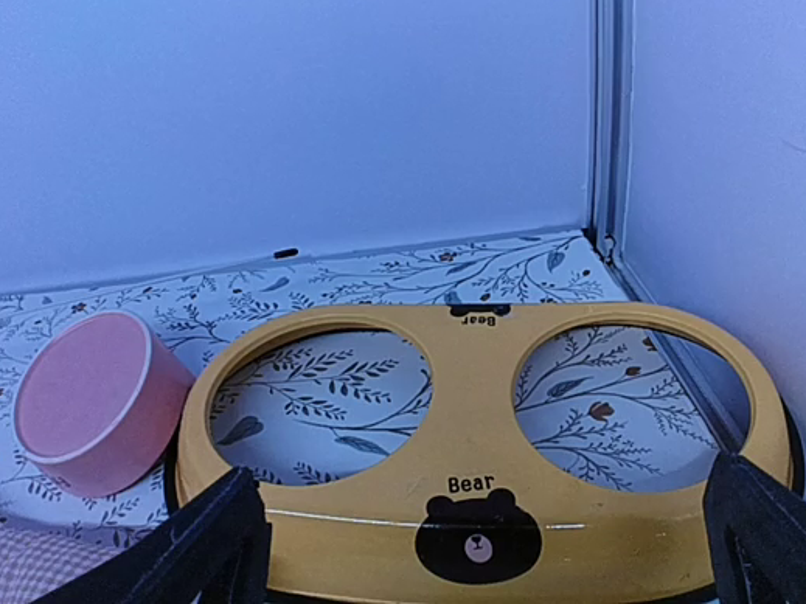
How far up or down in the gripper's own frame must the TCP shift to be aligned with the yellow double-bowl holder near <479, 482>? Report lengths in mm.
It's 104 millimeters down in the gripper's frame.

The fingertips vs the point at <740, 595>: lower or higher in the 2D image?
In the 2D image, the fingertips appear higher than the point at <740, 595>.

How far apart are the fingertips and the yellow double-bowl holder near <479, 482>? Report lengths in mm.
approx 133 millimeters

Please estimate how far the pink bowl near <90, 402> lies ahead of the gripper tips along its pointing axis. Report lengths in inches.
Approximately 4.5 inches.

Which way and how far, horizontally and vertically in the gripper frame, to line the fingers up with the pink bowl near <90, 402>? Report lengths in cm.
Go 23.1 centimeters to the left and 10.9 centimeters down.

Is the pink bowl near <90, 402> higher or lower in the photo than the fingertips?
In the photo, the pink bowl near <90, 402> appears higher than the fingertips.

